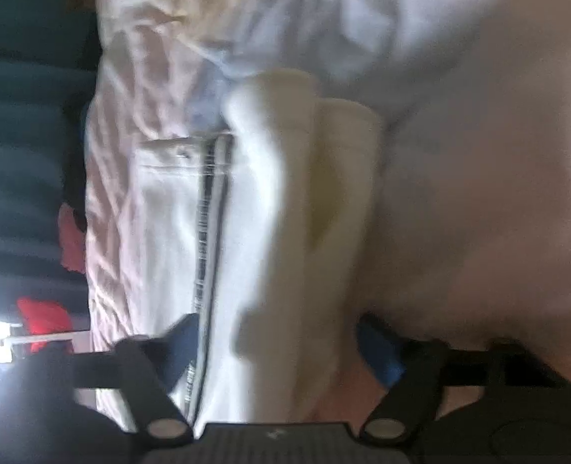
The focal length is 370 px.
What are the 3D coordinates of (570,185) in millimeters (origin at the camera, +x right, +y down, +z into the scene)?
(93, -16, 95)

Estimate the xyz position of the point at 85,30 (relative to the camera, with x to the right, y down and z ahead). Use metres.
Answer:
(-0.846, -0.867, 1.263)

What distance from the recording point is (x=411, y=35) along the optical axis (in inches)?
5.85

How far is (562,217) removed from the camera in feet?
0.320

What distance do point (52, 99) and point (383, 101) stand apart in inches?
62.35

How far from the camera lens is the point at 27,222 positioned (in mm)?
1333

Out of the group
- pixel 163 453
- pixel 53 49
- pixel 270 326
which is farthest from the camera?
pixel 53 49

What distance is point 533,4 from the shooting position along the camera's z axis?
0.317ft

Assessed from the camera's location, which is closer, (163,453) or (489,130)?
(163,453)

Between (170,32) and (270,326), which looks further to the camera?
(170,32)

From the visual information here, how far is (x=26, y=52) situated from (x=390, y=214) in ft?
5.507

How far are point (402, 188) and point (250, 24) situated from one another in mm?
185

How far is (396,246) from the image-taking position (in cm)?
15.1

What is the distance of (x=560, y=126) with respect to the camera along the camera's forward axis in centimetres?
9.7

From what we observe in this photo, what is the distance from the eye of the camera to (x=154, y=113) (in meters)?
0.385

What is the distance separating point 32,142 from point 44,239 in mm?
427

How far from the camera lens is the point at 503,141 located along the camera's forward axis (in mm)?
116

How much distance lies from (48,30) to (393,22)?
64.81 inches

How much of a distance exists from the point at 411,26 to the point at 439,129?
0.054m

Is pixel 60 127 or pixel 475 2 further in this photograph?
pixel 60 127

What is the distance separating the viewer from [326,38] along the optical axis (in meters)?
0.193

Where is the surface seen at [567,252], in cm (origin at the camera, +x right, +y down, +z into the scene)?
(9.2, 0.6, 9.6)

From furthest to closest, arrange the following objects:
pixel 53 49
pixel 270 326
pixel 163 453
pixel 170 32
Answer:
1. pixel 53 49
2. pixel 170 32
3. pixel 270 326
4. pixel 163 453
